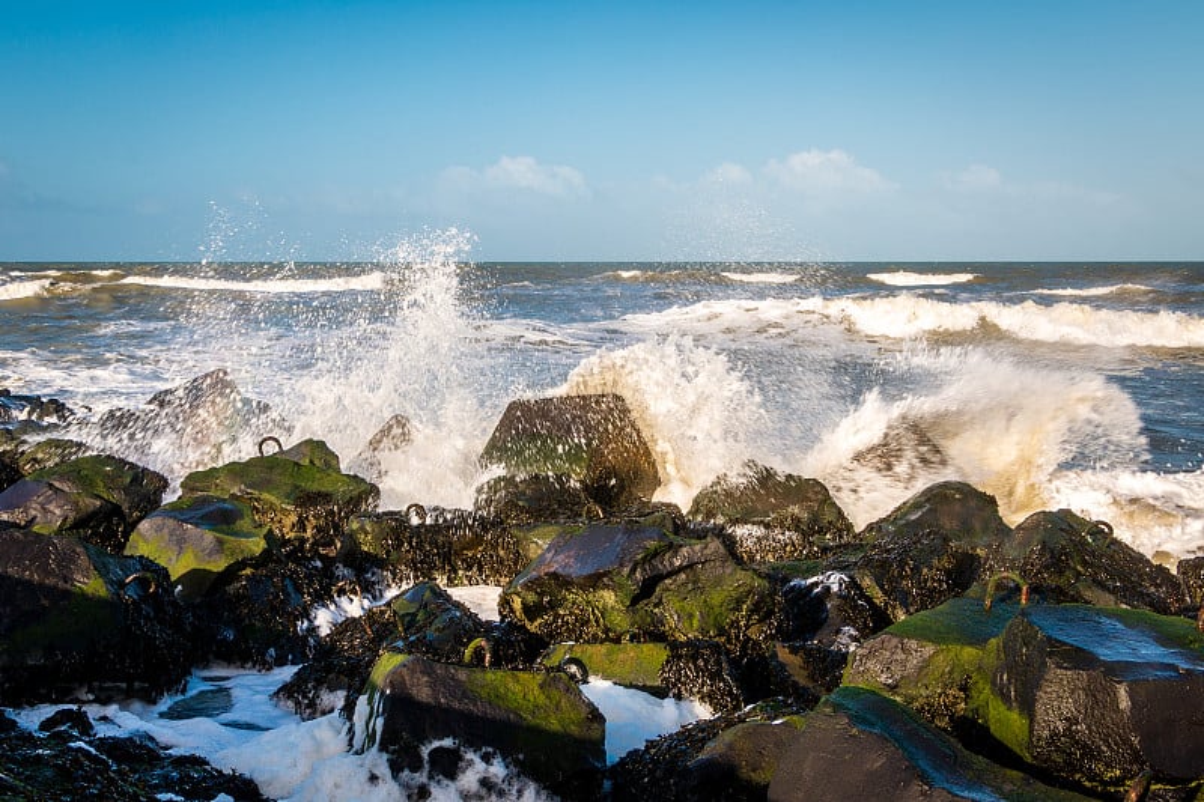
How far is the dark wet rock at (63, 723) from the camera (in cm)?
299.0
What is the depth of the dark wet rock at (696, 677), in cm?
364.5
